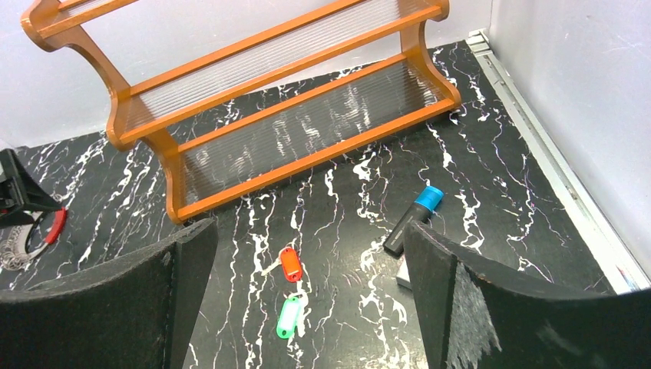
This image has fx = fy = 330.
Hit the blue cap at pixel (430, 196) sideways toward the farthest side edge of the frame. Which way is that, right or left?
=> left
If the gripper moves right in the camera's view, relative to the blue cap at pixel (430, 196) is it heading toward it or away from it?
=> toward it
